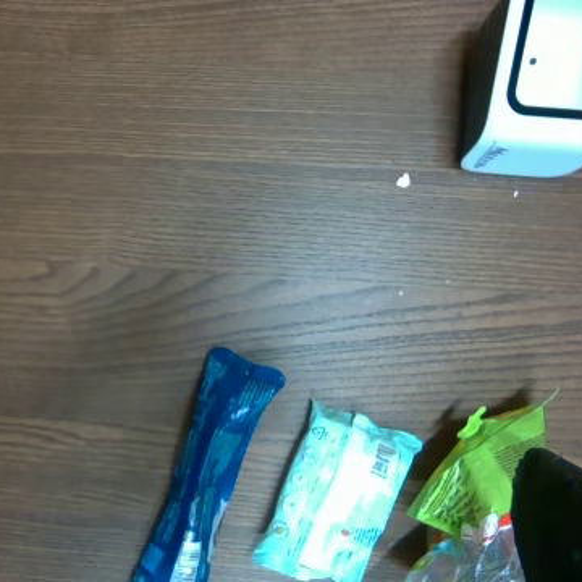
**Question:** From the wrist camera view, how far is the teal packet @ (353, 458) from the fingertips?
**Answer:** 12.0 inches.

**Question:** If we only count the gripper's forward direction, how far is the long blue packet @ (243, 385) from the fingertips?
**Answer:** 9.4 inches.

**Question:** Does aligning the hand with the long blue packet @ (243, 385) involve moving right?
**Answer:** Yes.

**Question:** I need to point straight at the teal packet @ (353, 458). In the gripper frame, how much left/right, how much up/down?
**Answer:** 3.5 inches right / 7.8 inches down.

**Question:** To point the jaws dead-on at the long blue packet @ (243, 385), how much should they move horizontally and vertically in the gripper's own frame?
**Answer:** 0.4 inches right / 6.0 inches down.

